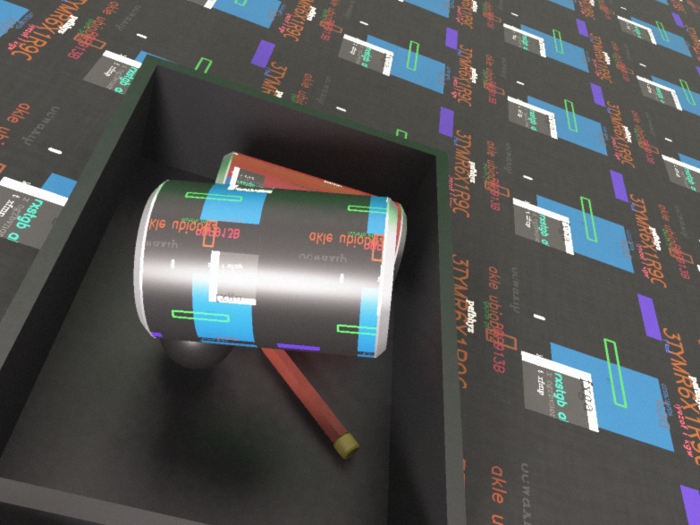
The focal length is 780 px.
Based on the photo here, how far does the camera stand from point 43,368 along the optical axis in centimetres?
38.5

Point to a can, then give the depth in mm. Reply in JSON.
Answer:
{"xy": [266, 267], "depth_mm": 324}

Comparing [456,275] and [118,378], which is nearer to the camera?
[118,378]

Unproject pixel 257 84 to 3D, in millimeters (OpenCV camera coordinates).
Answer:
(-75, -146, 637)

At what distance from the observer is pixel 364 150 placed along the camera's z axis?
50.6 centimetres

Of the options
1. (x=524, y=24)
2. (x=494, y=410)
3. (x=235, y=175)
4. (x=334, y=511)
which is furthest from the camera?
(x=524, y=24)

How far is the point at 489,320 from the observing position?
52.4cm

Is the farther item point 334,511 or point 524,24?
point 524,24

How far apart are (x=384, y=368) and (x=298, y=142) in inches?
6.20

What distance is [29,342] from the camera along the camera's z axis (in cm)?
33.4

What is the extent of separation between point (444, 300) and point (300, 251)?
0.11 m

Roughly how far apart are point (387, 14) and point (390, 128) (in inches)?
8.43

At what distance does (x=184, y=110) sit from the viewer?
0.49m

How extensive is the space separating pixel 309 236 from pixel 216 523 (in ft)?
0.46

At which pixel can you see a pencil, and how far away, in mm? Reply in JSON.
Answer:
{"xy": [313, 402], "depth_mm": 411}

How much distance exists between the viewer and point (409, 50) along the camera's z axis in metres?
0.77

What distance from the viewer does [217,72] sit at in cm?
62.9

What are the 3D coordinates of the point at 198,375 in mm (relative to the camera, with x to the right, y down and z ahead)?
(-80, 60, 412)

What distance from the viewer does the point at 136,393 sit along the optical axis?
1.286 feet
